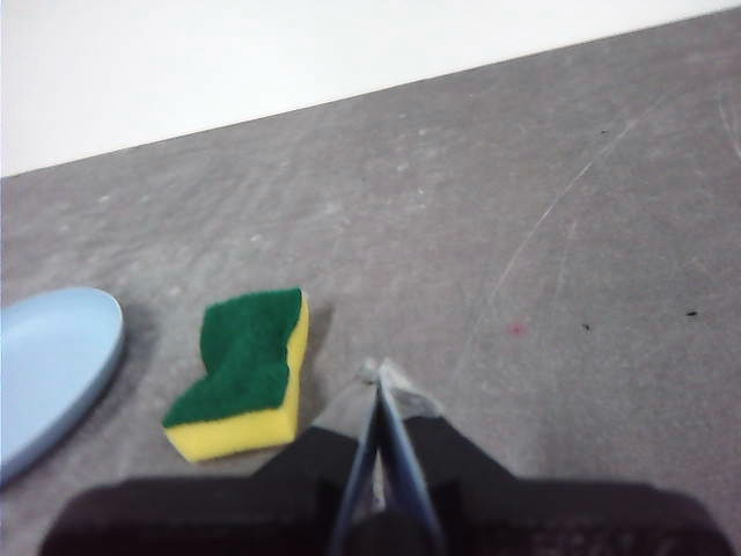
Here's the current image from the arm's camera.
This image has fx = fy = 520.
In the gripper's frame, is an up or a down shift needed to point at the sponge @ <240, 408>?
Down
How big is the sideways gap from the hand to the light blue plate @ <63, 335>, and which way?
25.5 centimeters left
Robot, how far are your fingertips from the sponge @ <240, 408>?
15.3 centimeters
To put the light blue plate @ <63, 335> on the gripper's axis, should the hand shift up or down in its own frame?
Down
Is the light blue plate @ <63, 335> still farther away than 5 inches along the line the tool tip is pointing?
Yes
